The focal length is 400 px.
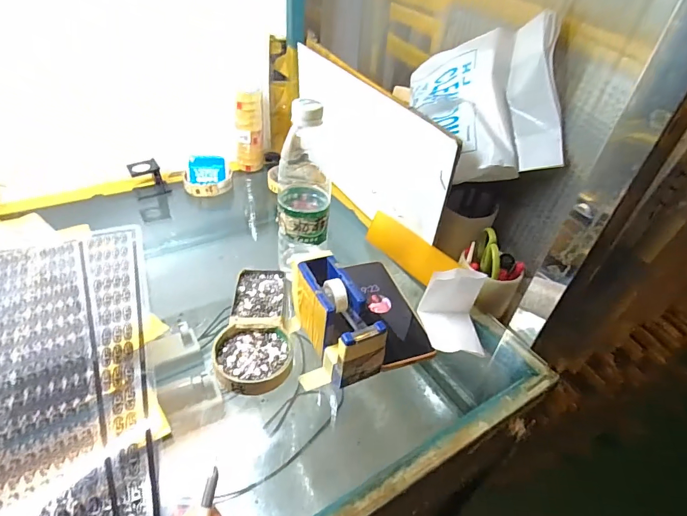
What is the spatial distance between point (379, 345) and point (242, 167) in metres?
0.501

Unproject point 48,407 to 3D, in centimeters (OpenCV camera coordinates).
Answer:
(-26.4, 13.4, 35.5)

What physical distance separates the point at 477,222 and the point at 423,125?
0.165m

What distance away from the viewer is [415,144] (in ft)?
1.686

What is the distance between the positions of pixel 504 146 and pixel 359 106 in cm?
23.9

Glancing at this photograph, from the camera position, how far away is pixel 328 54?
65.9 cm

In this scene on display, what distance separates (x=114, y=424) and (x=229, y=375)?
0.102 metres

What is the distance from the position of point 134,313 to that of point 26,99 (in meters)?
0.764

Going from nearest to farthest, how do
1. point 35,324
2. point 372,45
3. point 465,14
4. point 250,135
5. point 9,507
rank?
point 9,507, point 35,324, point 465,14, point 250,135, point 372,45

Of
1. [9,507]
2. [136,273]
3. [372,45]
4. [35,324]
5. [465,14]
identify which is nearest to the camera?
[9,507]

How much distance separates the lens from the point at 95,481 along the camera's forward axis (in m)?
0.313

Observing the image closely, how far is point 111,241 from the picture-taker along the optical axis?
0.541 m

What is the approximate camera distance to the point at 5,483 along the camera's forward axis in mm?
305

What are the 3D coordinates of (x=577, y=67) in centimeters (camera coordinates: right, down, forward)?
(25.6, -20.9, 43.5)

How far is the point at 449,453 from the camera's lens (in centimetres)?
37.2

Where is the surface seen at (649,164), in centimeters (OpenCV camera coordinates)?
(27.0, -8.2, 35.0)

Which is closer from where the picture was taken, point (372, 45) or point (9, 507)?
point (9, 507)

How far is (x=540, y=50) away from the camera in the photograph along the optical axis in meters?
0.438

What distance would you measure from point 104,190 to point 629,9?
739 millimetres

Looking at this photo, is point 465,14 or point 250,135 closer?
point 465,14

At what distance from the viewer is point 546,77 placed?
1.439 feet

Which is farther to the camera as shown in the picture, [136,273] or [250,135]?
[250,135]

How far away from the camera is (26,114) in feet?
2.891
